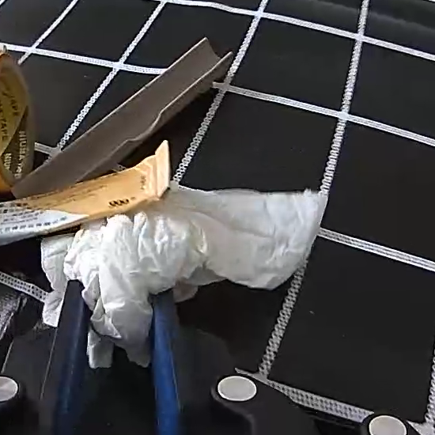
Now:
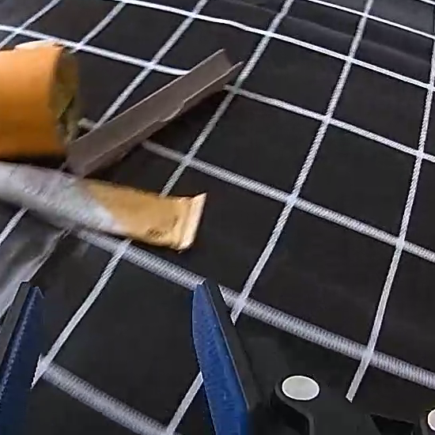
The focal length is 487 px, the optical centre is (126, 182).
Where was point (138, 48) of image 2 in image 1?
[102, 46]
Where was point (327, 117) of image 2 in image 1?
[344, 113]
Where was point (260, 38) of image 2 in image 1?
[249, 20]
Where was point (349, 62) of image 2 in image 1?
[360, 40]
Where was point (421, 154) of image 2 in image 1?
out of view
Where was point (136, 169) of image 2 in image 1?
hidden
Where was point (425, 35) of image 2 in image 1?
out of view
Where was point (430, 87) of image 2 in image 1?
out of view
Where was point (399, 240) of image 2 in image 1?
out of view
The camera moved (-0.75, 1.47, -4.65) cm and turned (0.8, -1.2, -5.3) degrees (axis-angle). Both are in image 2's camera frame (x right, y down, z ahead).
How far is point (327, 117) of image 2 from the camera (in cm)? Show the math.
Match in image 1: (344, 113)
Lens distortion: too large to triangulate
Estimated depth ≈ 21.2 cm
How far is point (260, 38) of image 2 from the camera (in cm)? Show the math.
Match in image 1: (249, 20)
Lens distortion: too large to triangulate
Estimated depth ≈ 25.5 cm
